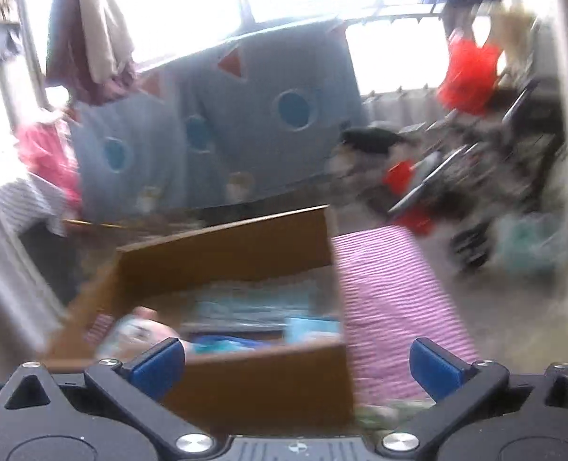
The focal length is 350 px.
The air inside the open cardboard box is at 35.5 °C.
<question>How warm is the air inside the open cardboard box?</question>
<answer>The air inside the open cardboard box is at 35.5 °C.</answer>
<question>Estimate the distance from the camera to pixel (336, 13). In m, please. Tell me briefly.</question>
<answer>Approximately 1.51 m.</answer>
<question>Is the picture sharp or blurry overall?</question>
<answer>Blurry</answer>
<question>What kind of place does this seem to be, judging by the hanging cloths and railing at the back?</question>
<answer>A cluttered balcony</answer>
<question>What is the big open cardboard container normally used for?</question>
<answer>Storage</answer>
